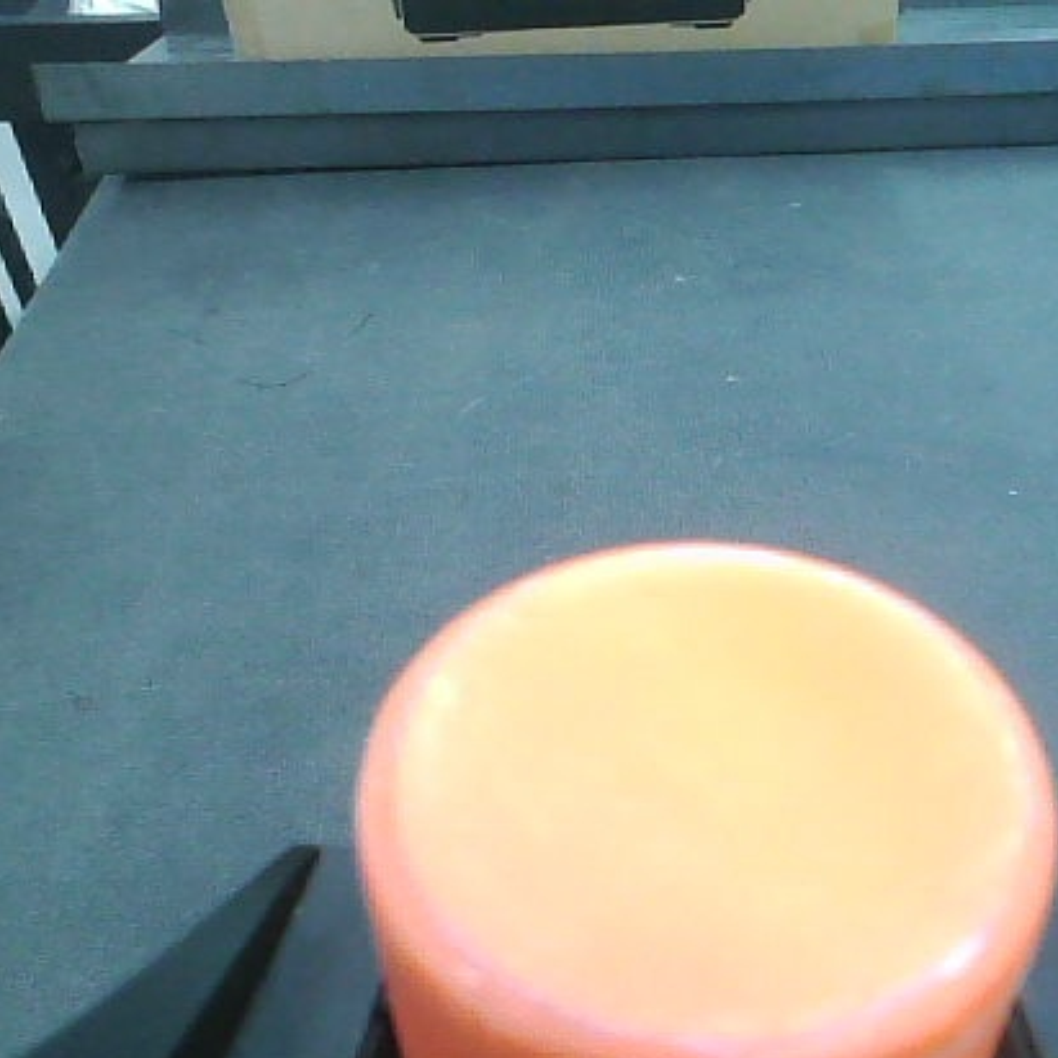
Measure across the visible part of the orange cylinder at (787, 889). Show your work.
Real size ≈ 4.4 cm
Edges: (366, 889), (1051, 889)
Size in the image = 1051 - 366 = 685 px
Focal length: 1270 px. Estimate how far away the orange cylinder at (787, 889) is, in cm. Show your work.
Distance from the camera = focal length * real size / size in the image = 1270 * 4.4 / 685 = 8.2 cm
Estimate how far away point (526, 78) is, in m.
0.84
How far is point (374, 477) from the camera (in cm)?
64.6
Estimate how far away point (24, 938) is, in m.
0.44
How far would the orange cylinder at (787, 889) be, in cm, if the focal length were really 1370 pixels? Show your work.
Distance from the camera = focal length * real size / size in the image = 1370 * 4.4 / 685 = 8.8 cm
